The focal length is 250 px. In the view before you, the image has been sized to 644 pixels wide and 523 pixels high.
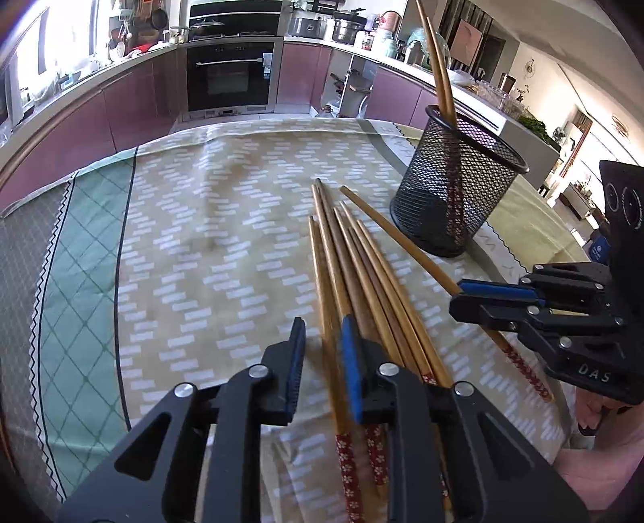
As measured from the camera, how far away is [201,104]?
1.72m

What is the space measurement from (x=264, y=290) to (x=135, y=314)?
0.08 metres

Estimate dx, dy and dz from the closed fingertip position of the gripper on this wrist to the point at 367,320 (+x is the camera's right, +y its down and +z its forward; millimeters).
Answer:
(26, 0, 9)

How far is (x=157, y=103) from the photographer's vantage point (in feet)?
3.75

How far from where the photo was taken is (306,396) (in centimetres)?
11.0

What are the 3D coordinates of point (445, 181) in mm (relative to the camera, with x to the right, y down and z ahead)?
(83, -54, 148)

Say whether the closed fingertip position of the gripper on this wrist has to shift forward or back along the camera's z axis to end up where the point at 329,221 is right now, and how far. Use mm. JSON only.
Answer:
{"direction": "forward", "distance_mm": 55}

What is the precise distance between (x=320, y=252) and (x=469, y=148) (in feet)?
0.39

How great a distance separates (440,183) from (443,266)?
0.07 m

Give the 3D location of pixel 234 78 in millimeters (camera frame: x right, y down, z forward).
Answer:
(-778, -1590, 1634)

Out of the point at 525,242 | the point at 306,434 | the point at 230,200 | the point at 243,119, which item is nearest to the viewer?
the point at 306,434

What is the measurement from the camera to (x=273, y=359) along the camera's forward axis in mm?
90

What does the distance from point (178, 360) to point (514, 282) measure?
0.892 ft

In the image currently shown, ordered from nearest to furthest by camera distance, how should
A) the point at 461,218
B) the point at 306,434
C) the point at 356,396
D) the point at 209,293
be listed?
the point at 356,396 < the point at 306,434 < the point at 209,293 < the point at 461,218

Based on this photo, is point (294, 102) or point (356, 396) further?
point (294, 102)

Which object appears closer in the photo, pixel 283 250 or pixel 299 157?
pixel 283 250

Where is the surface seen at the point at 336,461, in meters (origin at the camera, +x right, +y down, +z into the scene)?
(0.006, 0.098, 0.091)

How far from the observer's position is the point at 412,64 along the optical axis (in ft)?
3.08

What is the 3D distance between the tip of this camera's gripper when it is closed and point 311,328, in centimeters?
0.8

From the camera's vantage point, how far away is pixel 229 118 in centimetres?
186.9

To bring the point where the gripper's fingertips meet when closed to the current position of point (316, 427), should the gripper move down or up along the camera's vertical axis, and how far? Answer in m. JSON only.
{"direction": "down", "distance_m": 0.047}

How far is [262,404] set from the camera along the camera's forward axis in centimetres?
6.7

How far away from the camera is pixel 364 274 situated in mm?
158

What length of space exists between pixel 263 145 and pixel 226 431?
0.24 meters

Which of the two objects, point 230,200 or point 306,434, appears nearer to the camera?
point 306,434

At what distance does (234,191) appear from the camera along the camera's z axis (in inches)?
7.48

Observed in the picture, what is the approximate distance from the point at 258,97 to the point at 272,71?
299 millimetres
